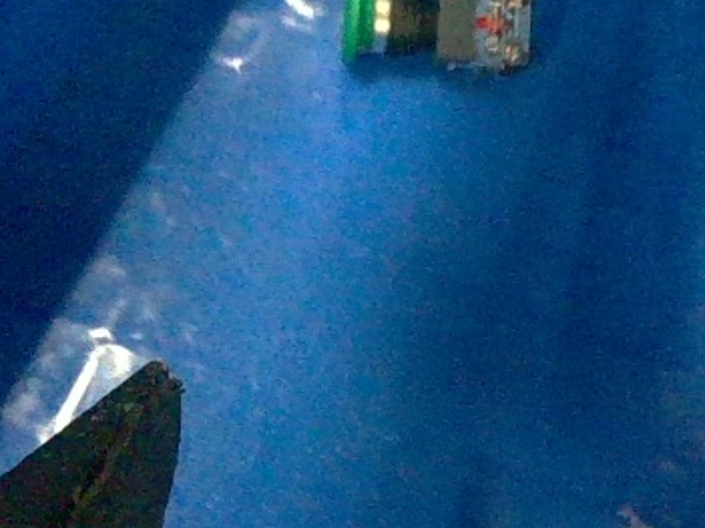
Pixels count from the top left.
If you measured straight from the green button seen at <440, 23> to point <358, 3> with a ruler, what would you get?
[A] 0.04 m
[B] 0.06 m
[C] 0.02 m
A
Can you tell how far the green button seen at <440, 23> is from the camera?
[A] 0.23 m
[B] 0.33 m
B
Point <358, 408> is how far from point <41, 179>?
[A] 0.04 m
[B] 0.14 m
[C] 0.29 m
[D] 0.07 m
B
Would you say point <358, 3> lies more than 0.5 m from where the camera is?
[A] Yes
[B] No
B
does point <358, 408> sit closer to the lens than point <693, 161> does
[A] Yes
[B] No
A
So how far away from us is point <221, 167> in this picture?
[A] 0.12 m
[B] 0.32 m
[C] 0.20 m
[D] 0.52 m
B
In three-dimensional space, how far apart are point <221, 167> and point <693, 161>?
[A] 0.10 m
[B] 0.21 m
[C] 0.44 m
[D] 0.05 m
B
